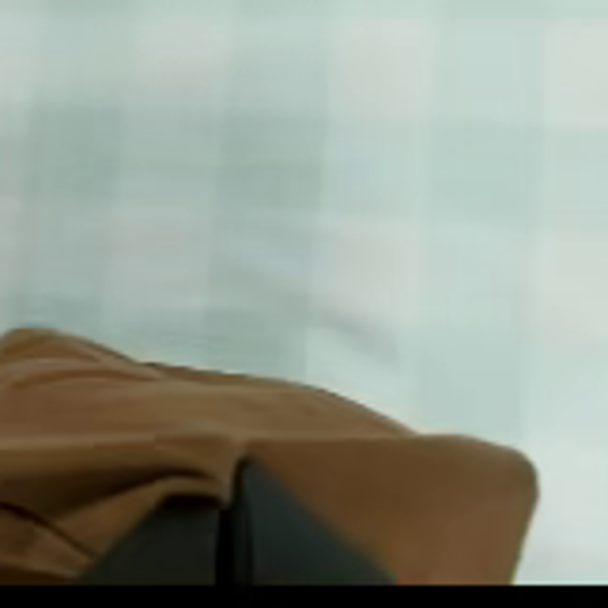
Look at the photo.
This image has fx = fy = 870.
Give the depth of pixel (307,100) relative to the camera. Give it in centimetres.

34.0 cm.

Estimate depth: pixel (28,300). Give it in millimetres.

336 mm.

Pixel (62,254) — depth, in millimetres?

338 mm.

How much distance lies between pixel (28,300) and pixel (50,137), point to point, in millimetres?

67 mm.

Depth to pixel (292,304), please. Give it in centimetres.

33.1 cm.

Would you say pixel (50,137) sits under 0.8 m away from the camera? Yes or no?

Yes.

